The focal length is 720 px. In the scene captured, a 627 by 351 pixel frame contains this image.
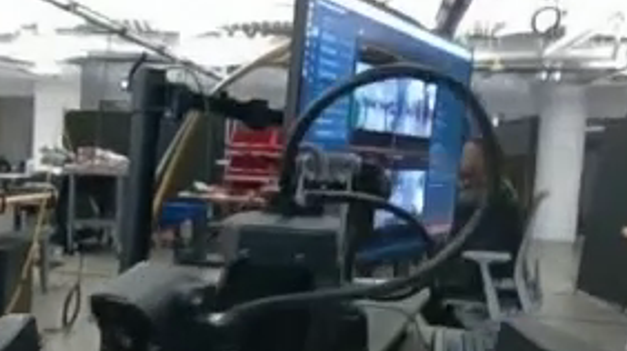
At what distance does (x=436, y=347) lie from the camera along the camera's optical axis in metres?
1.252

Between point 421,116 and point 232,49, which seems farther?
point 232,49

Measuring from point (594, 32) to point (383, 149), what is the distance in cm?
462.2

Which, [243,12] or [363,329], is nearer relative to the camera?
[363,329]

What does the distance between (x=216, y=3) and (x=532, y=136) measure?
2.393m

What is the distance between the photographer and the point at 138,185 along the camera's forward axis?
3.773 feet

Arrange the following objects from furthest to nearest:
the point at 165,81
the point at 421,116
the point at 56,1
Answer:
the point at 56,1 > the point at 421,116 > the point at 165,81

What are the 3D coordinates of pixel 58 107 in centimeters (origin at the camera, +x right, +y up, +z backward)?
(-196.5, 52.8, -537.1)

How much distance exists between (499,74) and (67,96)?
10.493ft

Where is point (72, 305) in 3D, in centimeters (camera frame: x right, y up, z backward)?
(-164.3, -88.3, -468.5)

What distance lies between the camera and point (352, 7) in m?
1.082

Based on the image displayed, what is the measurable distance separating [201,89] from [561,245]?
4845mm

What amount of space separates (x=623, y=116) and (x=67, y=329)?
405.7 cm

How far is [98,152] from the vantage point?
532.3 cm

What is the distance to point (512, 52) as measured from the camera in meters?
5.434

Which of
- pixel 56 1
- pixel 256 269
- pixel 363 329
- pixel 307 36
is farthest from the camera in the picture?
pixel 56 1

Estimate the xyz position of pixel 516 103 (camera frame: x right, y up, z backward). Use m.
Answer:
(1.435, 0.511, -5.519)

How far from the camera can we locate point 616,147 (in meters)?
5.372

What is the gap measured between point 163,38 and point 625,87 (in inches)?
130.66

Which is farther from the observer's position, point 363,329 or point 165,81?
point 165,81

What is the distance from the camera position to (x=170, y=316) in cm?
29.1

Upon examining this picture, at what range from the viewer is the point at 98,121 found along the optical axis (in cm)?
531.7

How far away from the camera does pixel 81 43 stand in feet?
17.367
